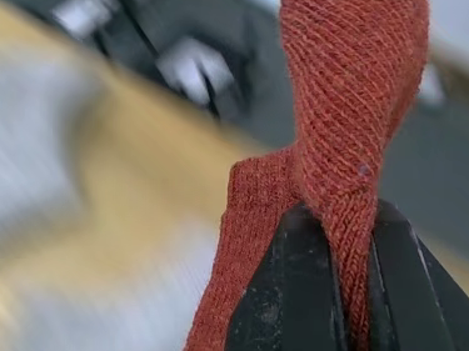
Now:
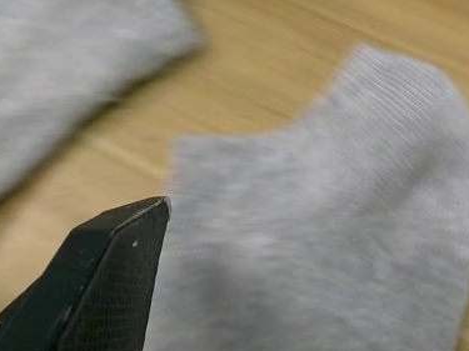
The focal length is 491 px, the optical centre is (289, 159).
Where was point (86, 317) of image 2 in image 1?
on the gripper
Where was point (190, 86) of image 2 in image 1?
[95, 234]
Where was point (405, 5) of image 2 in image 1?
hidden
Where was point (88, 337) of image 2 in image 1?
on the gripper
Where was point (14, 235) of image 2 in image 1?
out of view
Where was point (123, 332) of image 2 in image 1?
on the gripper
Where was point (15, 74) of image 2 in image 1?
out of view
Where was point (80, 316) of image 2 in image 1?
on the gripper
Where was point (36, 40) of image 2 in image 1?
out of view
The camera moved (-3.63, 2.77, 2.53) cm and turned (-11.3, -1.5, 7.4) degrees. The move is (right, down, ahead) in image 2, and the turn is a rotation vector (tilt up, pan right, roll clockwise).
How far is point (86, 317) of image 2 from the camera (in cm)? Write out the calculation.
Match in image 1: it moves with the camera, so can't triangulate
Estimated depth ≈ 6.5 cm
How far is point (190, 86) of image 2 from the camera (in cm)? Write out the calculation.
Match in image 1: (95, 234)
Lens distortion: small
Corrected for the turn = (95, 234) rotated by (11.3, 1.5, -7.4) degrees = (117, 159)
Disparity in x = 117 - 190 = -73 px
Pixels from centre = 117 - 289 = -172 px
Depth = (focal length * move right - pixels from centre * move ahead) / disparity = (491 * (-3.63) - (-172) * 2.53) / (-73) = (-1782.33 - (-435.16)) / (-73) = -1347.17 / (-73) = 18.5 cm
